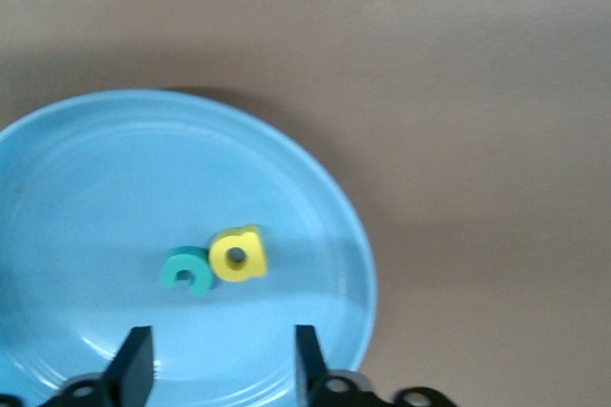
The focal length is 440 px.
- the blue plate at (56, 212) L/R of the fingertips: Left
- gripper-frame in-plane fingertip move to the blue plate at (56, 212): Left 0.08 meters, then up 0.04 meters
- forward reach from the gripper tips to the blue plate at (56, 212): 0.04 meters
